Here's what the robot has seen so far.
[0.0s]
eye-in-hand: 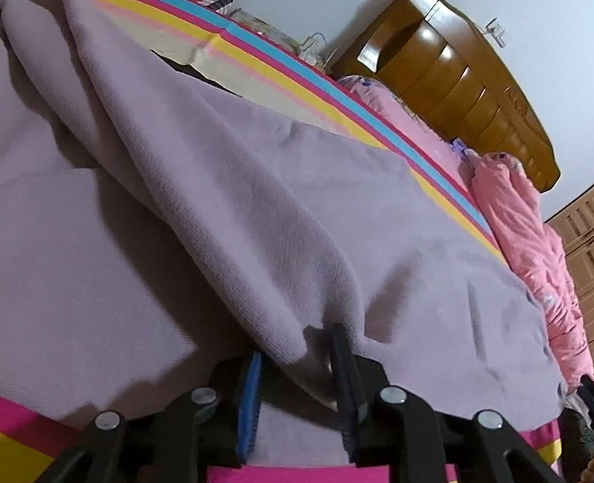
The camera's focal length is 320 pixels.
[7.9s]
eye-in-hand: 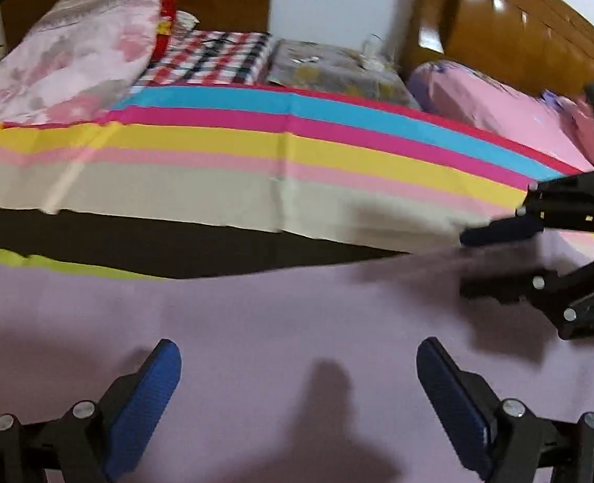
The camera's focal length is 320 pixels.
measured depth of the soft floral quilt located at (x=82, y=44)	71 cm
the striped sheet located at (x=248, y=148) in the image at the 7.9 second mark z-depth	28 cm
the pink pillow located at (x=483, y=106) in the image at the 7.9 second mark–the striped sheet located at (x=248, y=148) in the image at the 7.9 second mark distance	91 cm
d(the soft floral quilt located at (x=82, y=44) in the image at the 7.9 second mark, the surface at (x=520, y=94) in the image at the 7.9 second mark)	175 cm
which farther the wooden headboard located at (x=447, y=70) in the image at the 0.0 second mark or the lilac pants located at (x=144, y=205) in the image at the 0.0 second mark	the wooden headboard
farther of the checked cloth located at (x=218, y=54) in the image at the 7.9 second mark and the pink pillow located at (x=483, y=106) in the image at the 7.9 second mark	the checked cloth
